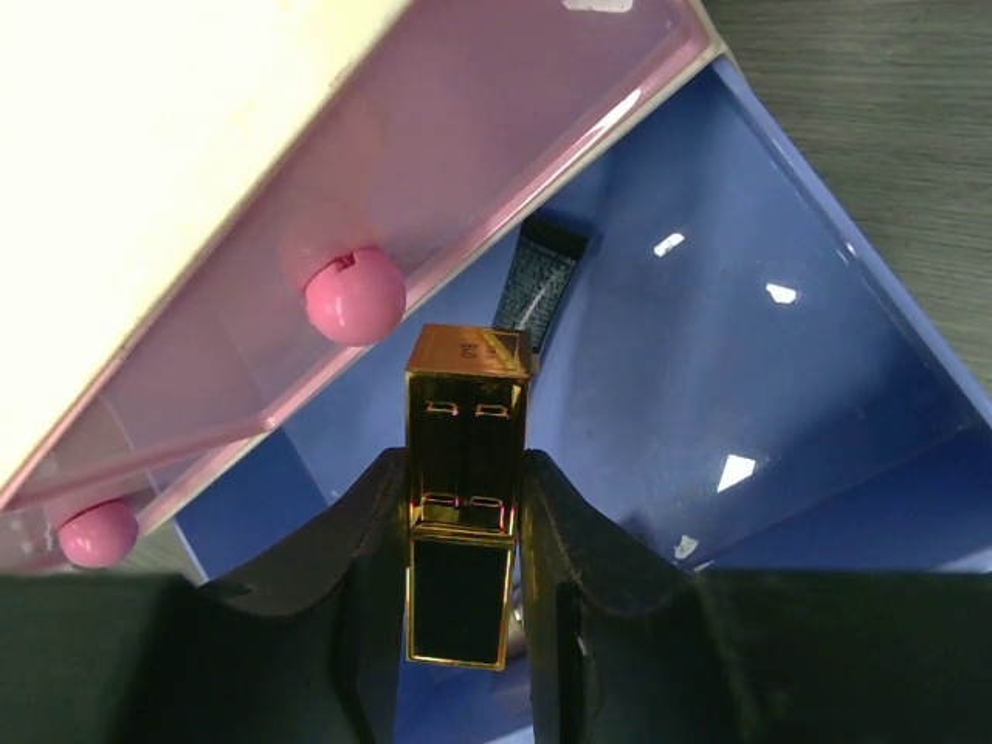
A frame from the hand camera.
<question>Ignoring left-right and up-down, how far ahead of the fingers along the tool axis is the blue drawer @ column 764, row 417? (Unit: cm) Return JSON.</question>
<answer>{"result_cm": 3.9}</answer>
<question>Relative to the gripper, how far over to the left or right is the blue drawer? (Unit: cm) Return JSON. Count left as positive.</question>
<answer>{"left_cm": -9.1}</answer>
